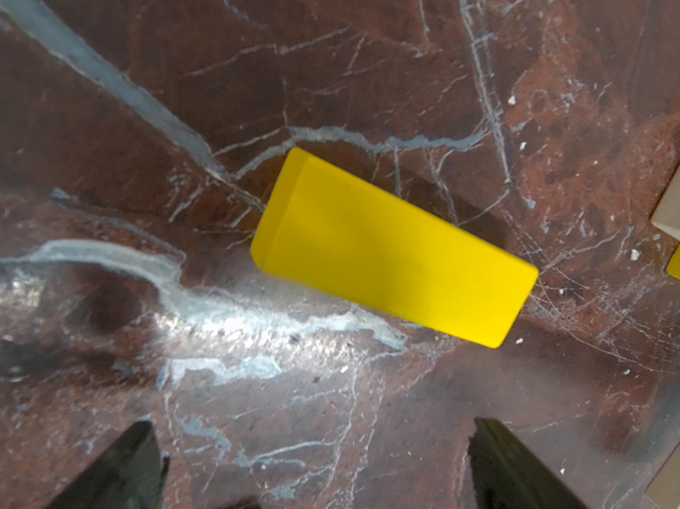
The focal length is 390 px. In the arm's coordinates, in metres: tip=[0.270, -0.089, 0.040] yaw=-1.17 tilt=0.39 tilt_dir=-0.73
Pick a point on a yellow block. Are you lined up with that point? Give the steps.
Yellow block: pixel (342, 238)
Spot straight below the gripper: (281, 362)
Error right in the picture ≈ 0.013 m
Error up in the picture ≈ 0.042 m
Picture right, in the arm's axes = (cos(yaw), sin(yaw)) = (cos(-1.17), sin(-1.17)) = (0.390, -0.921)
Picture up, in the arm's axes = (-sin(yaw), cos(yaw)) = (0.921, 0.390)
Move = error right × picture right + error up × picture up = 0.013 × (0.390, -0.921) + 0.042 × (0.921, 0.390) = (0.044, 0.004) m
New position = tip + move = (0.270, -0.089) + (0.044, 0.004) = (0.314, -0.085) m
Distance to move = √(0.044² + 0.004²) = 0.044 m
Lined up (within 0.02 m)? 0.044 ≥ 0.02, so no
